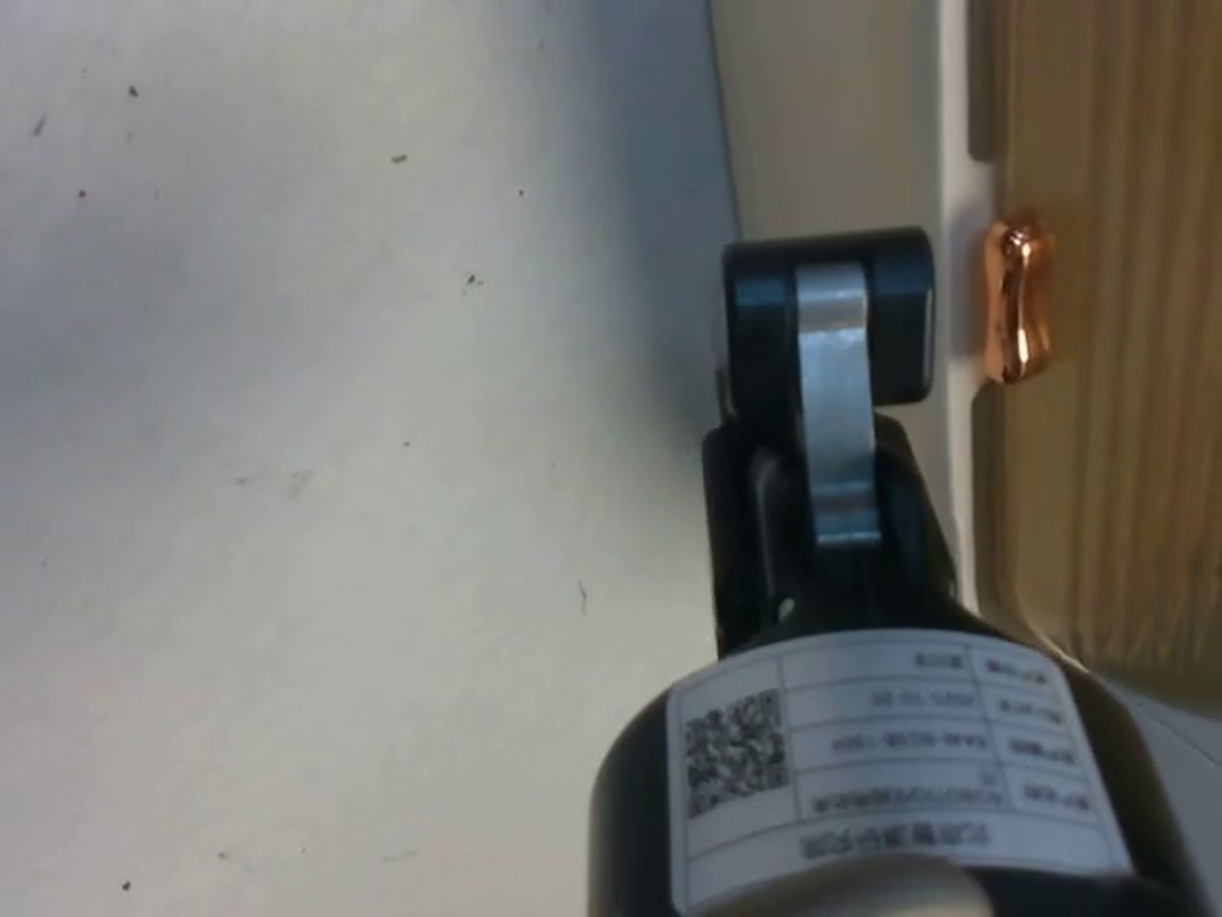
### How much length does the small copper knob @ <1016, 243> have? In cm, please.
4.1

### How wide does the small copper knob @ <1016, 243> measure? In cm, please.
1.4

